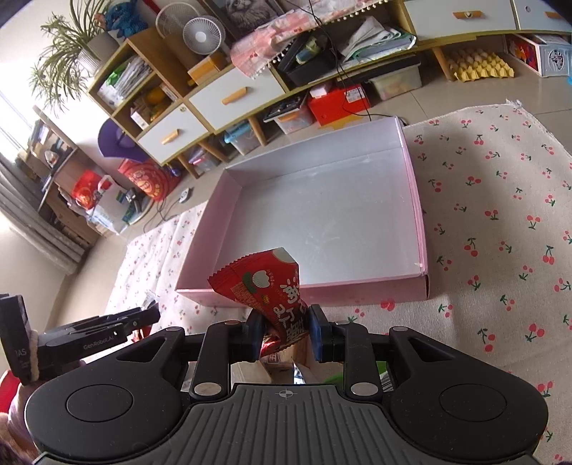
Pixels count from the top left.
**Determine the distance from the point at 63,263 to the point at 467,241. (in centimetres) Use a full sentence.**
The point at 63,263 and the point at 467,241 sit about 276.3 centimetres from each other.

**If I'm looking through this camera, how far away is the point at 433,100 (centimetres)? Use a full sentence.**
The camera sees the point at 433,100 at a depth of 76.7 centimetres.

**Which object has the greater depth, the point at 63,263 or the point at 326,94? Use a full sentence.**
As for the point at 63,263 and the point at 326,94, the farther away is the point at 63,263.

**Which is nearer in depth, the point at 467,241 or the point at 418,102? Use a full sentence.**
Comparing the point at 467,241 and the point at 418,102, the smaller distance from the camera belongs to the point at 467,241.

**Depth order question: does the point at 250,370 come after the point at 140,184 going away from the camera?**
no

